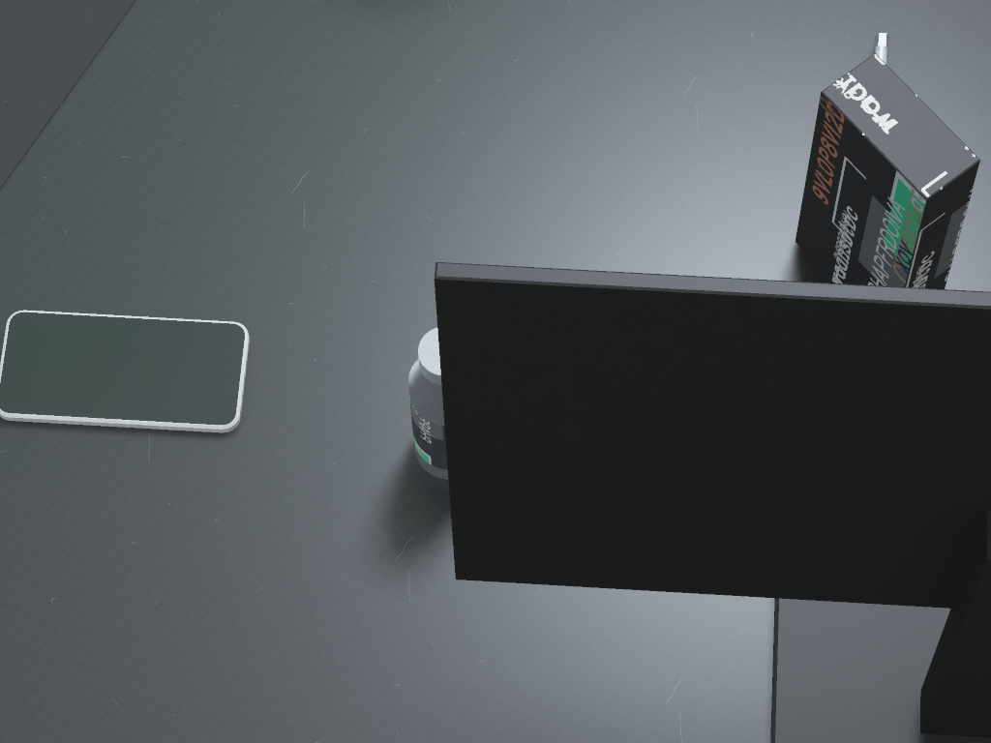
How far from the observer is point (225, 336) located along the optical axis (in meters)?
1.755

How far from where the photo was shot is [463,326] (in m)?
1.268

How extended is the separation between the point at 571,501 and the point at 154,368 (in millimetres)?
395

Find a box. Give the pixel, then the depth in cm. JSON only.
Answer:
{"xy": [884, 184], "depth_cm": 162.6}

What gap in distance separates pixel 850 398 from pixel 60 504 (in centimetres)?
58.5

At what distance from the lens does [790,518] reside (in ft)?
4.724

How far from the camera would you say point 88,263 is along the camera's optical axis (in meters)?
1.786

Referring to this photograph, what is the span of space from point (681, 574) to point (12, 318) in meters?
0.474

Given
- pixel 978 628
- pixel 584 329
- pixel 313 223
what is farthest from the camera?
pixel 313 223

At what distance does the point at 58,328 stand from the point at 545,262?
0.294 metres

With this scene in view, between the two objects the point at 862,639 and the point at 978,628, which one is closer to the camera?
the point at 978,628

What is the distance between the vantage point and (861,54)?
184.0 cm

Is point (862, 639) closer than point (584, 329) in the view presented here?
No

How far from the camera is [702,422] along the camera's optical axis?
52.86 inches

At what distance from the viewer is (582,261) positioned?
70.15 inches

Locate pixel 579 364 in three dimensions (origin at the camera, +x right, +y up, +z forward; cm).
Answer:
(3.7, 0.3, 129.5)

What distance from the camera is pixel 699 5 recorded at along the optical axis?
1856 mm

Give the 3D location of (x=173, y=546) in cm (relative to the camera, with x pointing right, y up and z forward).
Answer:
(-18.6, -10.1, 170.8)
